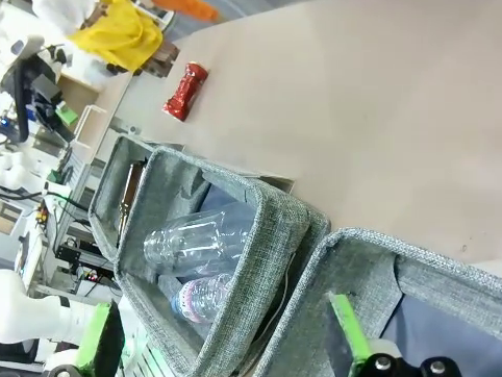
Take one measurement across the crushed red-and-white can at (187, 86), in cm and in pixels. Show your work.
Actual size ~ 12.3 cm
Edges: (172, 116), (198, 65)
Apparent size = sqrt((198 - 172)**2 + (116 - 65)**2) = 57 px
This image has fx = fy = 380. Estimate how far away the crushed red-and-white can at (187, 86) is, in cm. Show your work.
Distance = focal length * actual size / apparent size = 380 * 12.3 / 57 = 82.0 cm
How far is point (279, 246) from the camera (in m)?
0.35
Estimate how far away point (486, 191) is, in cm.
25.5
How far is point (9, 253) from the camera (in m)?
4.82
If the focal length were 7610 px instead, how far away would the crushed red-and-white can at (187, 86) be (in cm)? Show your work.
Distance = focal length * actual size / apparent size = 7610 * 12.3 / 57 = 1642.2 cm
